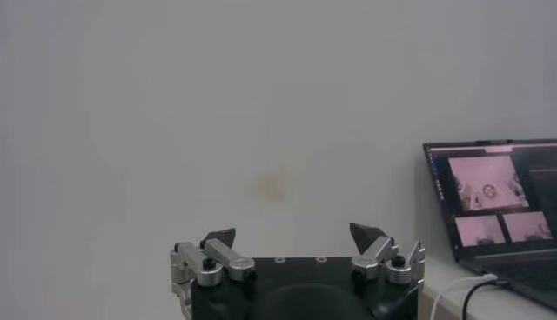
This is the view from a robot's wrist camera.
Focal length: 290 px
Prompt: Please tell me the depth of the surface at (418, 143) as seen from the camera.
Response: 64.4 cm.

Prompt: Compute the depth of the surface at (359, 106) in camera coordinates.
Response: 62.6 cm.

Prompt: Which of the surface at (246, 86) and the surface at (360, 274) is the camera farther from?
Response: The surface at (246, 86).

Prompt: Let me check the distance from the surface at (80, 307) to the surface at (360, 274).
Response: 62.2 cm.

Prompt: Calculate the distance from the surface at (246, 86) to the surface at (359, 106).
Response: 24.8 cm.

Prompt: whats closer to the camera the surface at (480, 44) or the surface at (80, 307)
Response: The surface at (80, 307).

